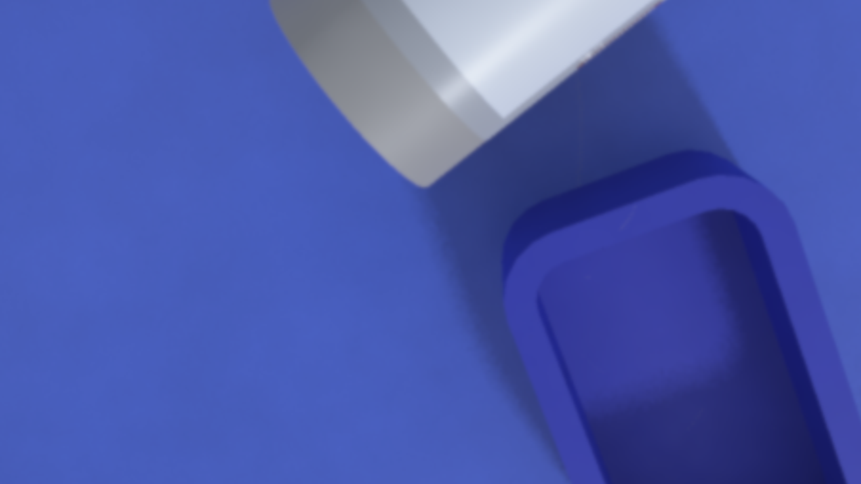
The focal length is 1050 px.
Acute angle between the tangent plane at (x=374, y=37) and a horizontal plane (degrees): 11
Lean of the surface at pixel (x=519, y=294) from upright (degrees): 90
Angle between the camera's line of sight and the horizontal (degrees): 76
